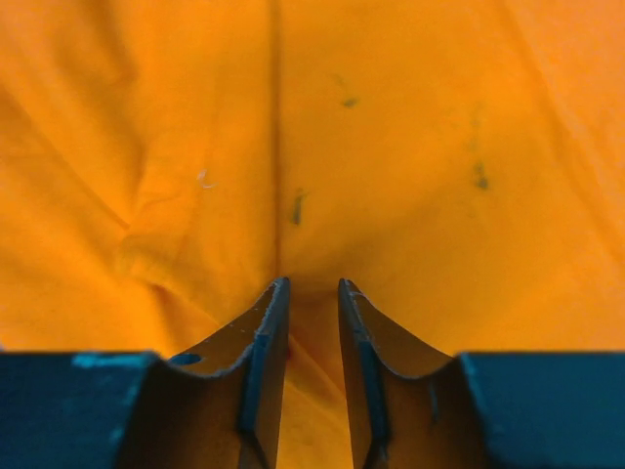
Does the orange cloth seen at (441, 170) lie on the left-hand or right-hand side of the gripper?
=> Right.
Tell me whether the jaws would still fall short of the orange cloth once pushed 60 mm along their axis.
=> No.
